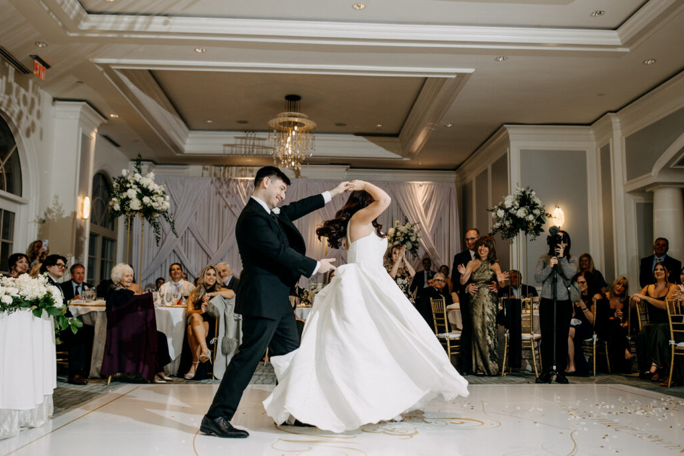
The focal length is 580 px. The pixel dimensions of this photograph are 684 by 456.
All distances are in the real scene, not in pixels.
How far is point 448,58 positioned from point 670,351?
4.10 m

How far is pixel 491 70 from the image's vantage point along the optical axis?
23.8 ft

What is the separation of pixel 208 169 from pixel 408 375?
9.38m

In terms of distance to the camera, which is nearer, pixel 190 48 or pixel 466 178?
pixel 190 48

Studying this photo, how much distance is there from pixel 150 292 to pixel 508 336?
4197 millimetres

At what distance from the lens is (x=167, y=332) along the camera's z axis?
6.61 metres

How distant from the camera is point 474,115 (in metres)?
9.09

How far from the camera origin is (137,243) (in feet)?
38.2

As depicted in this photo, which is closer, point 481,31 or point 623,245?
point 481,31

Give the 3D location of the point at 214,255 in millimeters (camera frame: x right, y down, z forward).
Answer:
(-2550, 545, 11661)

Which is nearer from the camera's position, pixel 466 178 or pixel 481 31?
pixel 481 31

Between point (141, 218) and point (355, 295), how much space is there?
521 centimetres

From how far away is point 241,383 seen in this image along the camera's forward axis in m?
3.39

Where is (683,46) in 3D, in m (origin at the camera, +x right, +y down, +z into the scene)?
(3.82, -2.03, 6.50)

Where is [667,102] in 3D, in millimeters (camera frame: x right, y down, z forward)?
(4281, -1653, 7645)

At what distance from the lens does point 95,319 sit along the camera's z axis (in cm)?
622

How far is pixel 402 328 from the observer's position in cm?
369

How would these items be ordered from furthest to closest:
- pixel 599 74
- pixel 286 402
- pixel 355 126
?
pixel 355 126 → pixel 599 74 → pixel 286 402

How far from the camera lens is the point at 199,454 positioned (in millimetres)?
3056

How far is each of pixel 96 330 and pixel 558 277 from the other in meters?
4.94

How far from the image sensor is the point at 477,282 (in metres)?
6.80

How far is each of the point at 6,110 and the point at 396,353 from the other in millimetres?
6092

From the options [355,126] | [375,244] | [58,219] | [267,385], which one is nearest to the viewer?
[375,244]
